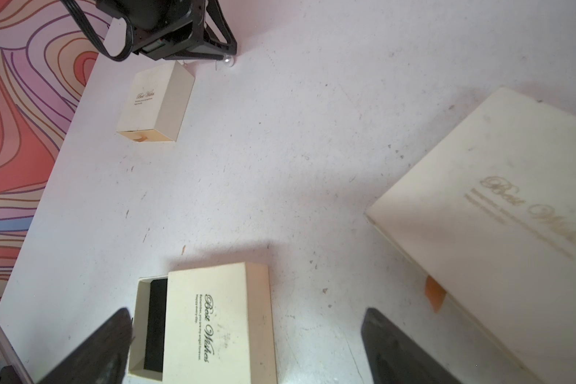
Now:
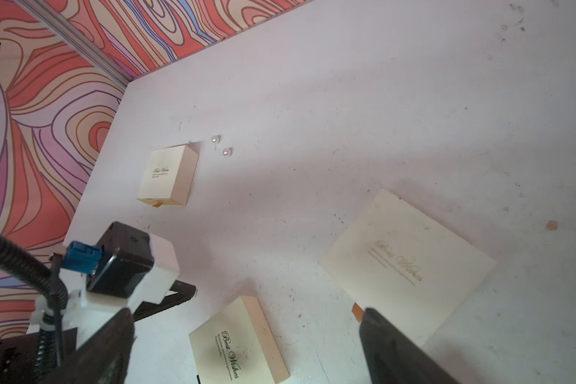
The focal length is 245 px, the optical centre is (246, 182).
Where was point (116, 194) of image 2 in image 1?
[100, 131]
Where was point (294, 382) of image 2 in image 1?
[311, 383]
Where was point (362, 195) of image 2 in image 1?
[438, 115]
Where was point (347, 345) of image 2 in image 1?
hidden
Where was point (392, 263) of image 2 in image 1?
[519, 216]
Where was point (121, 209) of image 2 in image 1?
[103, 148]
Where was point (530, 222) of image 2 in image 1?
out of view
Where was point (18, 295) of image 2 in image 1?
out of view
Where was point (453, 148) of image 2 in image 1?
out of view
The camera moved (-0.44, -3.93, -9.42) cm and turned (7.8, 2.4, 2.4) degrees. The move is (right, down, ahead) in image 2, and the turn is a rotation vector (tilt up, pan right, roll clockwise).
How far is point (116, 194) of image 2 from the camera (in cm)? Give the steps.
Same point in image 1: (100, 131)
Lens distortion: small
Without the rotation = (100, 131) rotated by (-7.8, -2.4, -2.4) degrees = (87, 171)
Parallax in x = 87 - 116 = -29 px
Pixels from centre = 87 - 246 = -159 px
Depth = (focal length * move right - pixels from centre * move ahead) / parallax = (245 * (-0.44) - (-159) * (-9.42)) / (-29) = (-107.8 - 1497.78) / (-29) = -1605.58 / (-29) = 55.4 cm
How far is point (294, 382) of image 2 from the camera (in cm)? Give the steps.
Same point in image 1: (311, 383)
Lens distortion: small, but non-square pixels can throw off triangulation
Depth by eye ~ 24.1 cm
